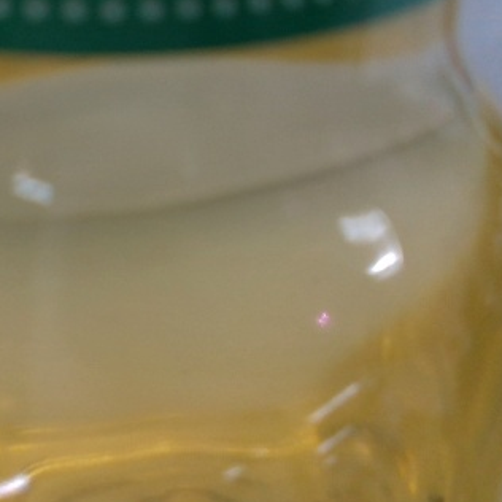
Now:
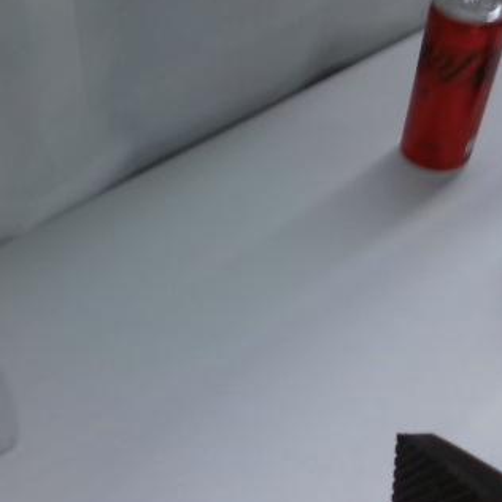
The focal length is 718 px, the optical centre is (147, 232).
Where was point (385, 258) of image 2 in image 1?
out of view
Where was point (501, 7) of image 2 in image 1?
out of view
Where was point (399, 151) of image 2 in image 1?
out of view
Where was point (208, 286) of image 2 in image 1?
out of view
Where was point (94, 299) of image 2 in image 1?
out of view
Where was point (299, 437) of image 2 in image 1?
out of view
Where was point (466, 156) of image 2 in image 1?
out of view
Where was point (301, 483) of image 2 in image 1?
out of view
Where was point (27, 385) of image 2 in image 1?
out of view
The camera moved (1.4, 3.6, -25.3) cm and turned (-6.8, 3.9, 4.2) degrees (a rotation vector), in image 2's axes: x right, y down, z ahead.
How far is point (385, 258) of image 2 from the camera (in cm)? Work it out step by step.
Match in image 1: out of view, so can't triangulate
Estimated depth ~ 50.3 cm
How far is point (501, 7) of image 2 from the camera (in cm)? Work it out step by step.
Match in image 1: out of view, so can't triangulate
Estimated depth ~ 47.0 cm
